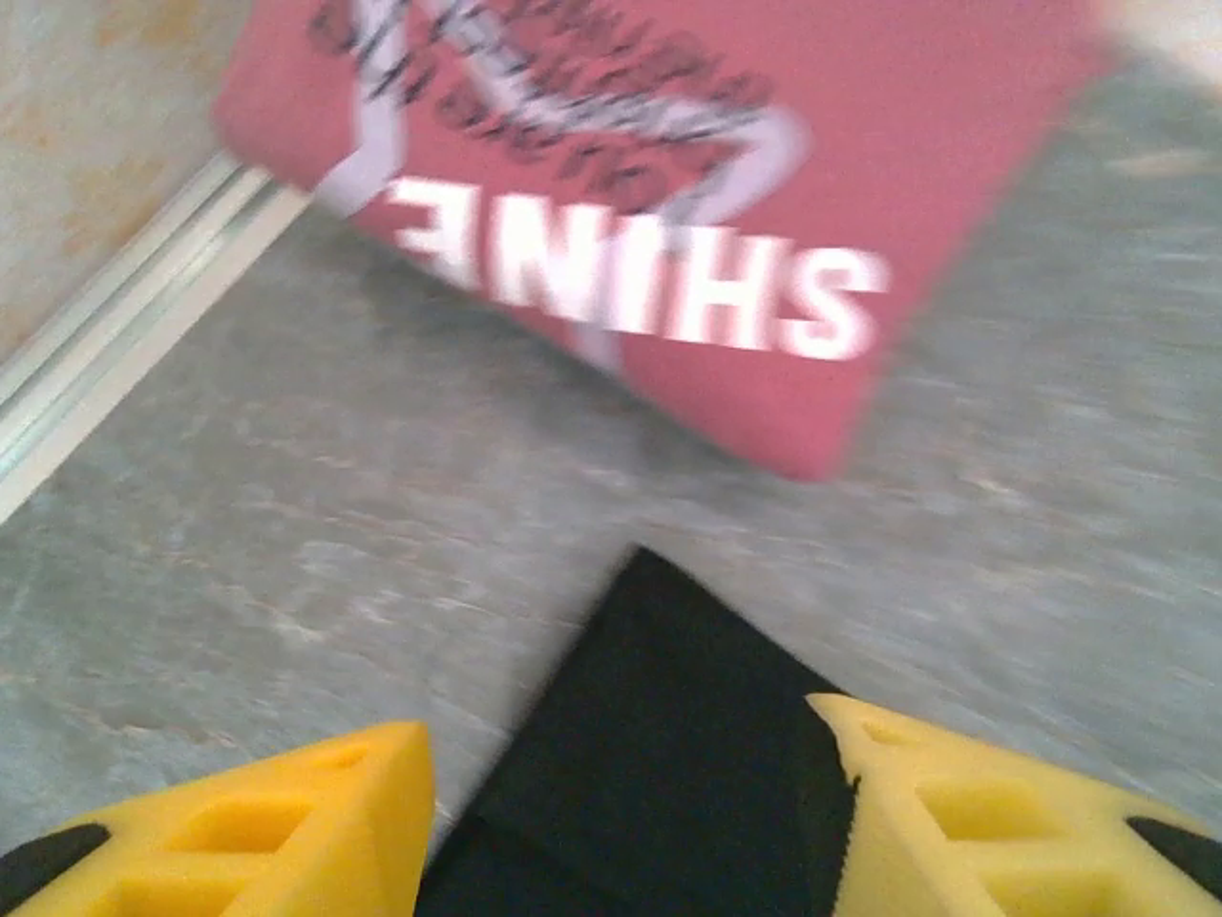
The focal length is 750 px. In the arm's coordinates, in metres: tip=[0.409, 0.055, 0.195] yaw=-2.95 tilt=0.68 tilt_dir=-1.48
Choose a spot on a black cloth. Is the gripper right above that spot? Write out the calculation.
Black cloth: pixel (652, 791)
Where the gripper would land: (576, 672)
Gap right in the picture ≈ 0.026 m
Gap up in the picture ≈ -0.041 m
Picture right, in the arm's axes = (cos(yaw), sin(yaw)) = (cos(-2.95), sin(-2.95)) = (-0.982, -0.190)
Picture up, in the arm's axes = (-sin(yaw), cos(yaw)) = (0.190, -0.982)
Move = gap right × picture right + gap up × picture up = 0.026 × (-0.982, -0.190) + (-0.041) × (0.190, -0.982) = (-0.033, 0.035) m
Goal = tip + move = (0.409, 0.055) + (-0.033, 0.035) = (0.376, 0.090) m
Distance to move = √((-0.033)² + 0.035²) = 0.048 m
Lined up (within 0.02 m)? 0.048 ≥ 0.02, so no
